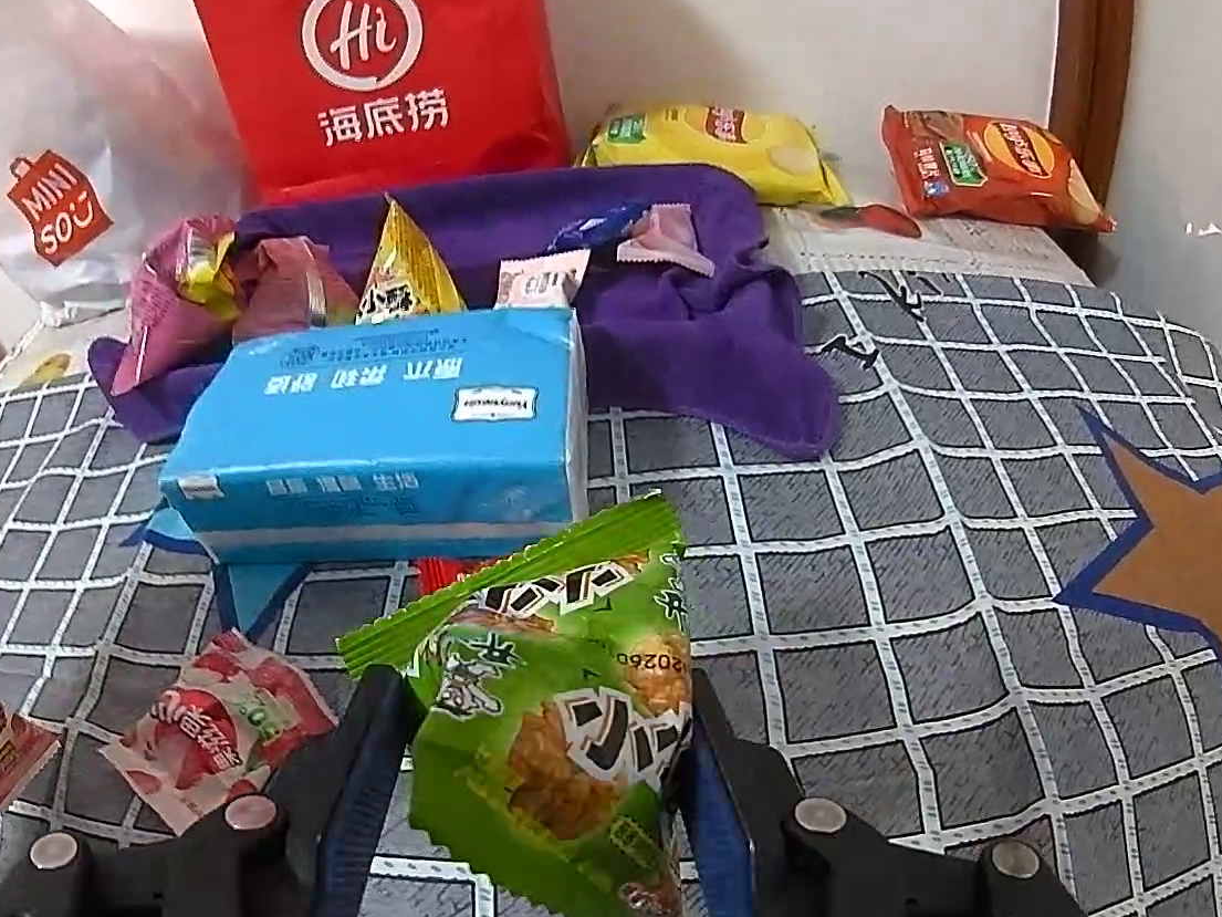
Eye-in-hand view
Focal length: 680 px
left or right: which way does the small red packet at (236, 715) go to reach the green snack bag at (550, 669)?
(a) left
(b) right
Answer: (b) right
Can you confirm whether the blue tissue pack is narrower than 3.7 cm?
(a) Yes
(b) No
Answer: (b) No
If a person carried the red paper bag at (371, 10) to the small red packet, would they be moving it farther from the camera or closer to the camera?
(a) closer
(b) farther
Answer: (a) closer
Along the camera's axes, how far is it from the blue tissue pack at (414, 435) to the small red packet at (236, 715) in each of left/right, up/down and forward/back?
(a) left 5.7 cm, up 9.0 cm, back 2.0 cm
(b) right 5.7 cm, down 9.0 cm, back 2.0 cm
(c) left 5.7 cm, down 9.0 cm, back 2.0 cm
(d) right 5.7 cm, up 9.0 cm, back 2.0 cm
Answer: (c) left 5.7 cm, down 9.0 cm, back 2.0 cm
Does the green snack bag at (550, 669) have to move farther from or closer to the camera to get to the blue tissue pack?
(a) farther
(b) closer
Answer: (a) farther
